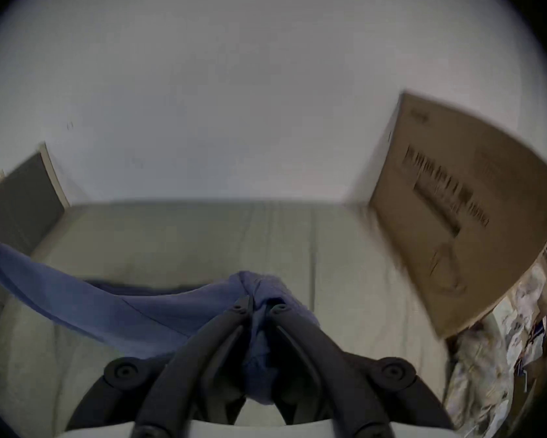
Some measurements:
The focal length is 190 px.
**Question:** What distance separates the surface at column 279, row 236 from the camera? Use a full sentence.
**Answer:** The photo places the surface at column 279, row 236 at a depth of 53.5 cm.

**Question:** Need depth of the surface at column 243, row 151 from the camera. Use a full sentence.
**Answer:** The surface at column 243, row 151 appears at a camera distance of 57.0 cm.

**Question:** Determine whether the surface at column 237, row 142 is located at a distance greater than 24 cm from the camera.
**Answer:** Yes

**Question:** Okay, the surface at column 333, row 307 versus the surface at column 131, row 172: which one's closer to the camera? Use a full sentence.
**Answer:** Checking the surface at column 333, row 307 against the surface at column 131, row 172, the one with less depth is the surface at column 333, row 307.

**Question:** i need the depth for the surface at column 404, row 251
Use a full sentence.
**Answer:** The depth of the surface at column 404, row 251 is 50.7 cm.

